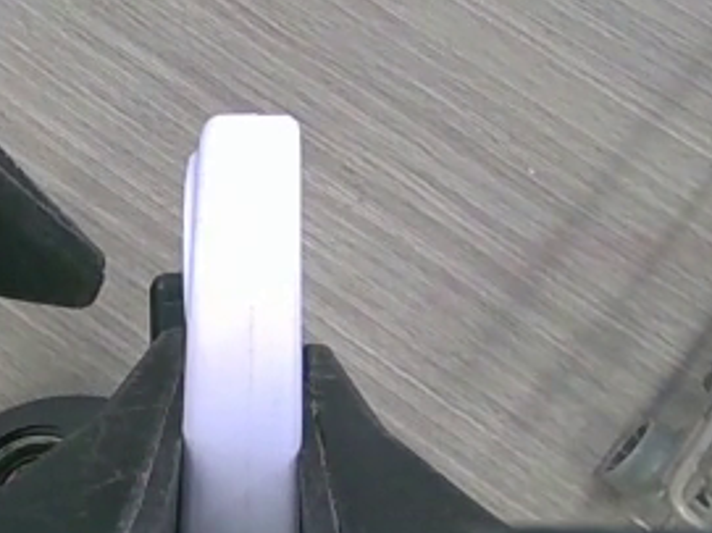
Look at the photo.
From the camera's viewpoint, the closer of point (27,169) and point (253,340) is point (253,340).
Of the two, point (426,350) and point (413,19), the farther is point (413,19).
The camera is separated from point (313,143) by 16.3 inches.
